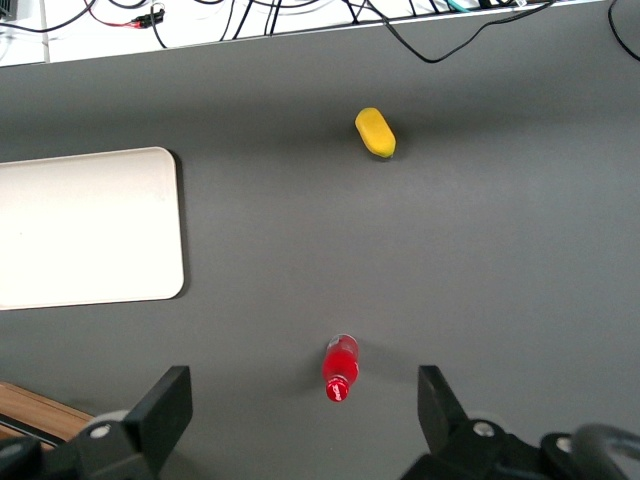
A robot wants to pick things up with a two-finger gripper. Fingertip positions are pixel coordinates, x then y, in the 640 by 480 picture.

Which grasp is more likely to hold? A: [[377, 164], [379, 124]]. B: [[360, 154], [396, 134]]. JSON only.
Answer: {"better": "B", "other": "finger_hits_object"}

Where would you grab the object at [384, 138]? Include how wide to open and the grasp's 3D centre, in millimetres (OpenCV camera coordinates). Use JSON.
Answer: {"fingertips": [[357, 146], [391, 127]], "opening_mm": 63, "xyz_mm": [82, -169, 629]}

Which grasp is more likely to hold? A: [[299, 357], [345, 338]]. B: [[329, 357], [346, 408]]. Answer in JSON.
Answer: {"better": "B", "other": "misses"}

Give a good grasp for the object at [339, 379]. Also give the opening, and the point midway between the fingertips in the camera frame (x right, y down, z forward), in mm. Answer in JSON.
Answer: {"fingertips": [[319, 373], [358, 377]], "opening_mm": 53, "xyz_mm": [19, 180, 510]}

